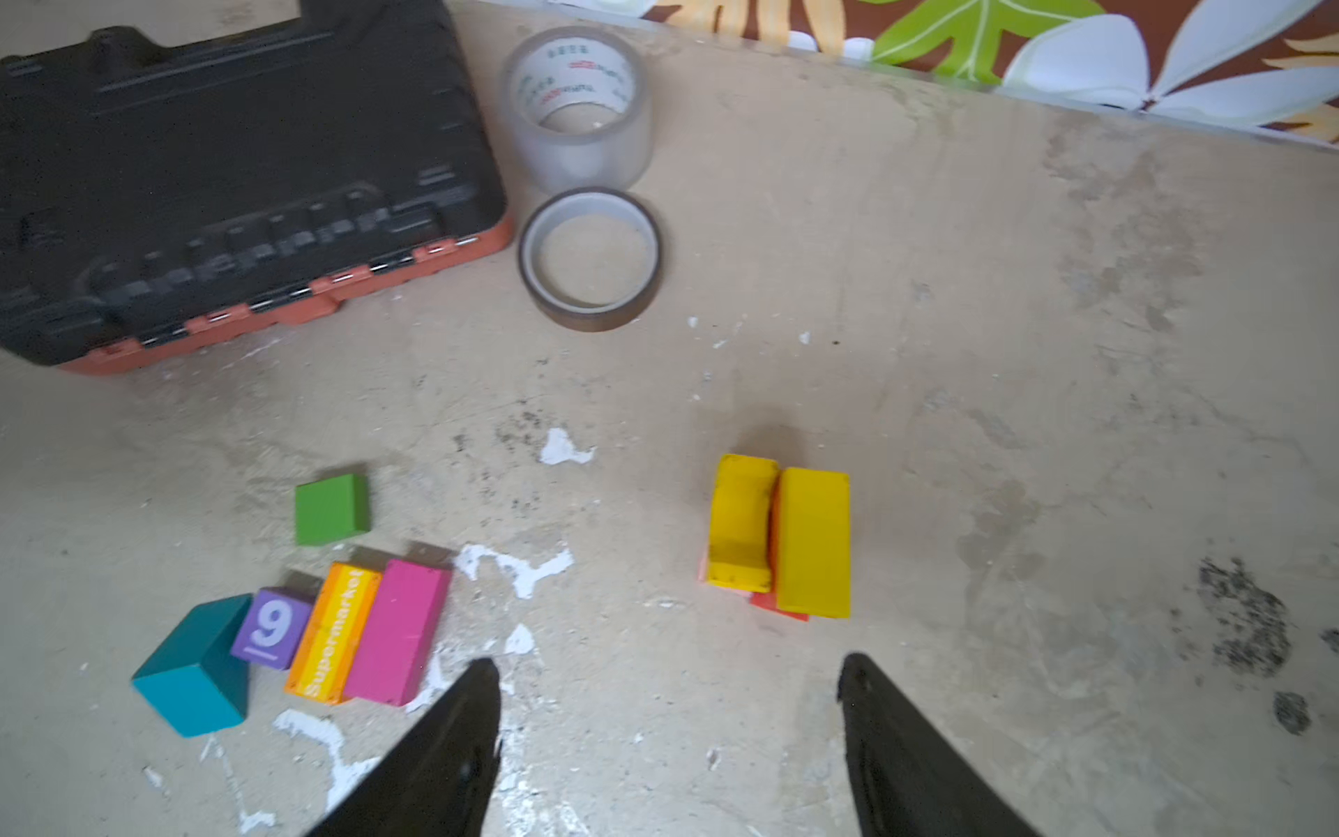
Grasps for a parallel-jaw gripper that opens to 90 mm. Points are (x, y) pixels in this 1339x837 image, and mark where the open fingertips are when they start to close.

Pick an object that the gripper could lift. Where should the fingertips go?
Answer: [[290, 524], [388, 500]]

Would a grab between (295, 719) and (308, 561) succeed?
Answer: Yes

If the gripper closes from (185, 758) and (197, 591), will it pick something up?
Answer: No

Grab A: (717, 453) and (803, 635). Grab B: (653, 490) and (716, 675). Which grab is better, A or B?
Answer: A

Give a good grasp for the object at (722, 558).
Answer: [[687, 521], [856, 555]]

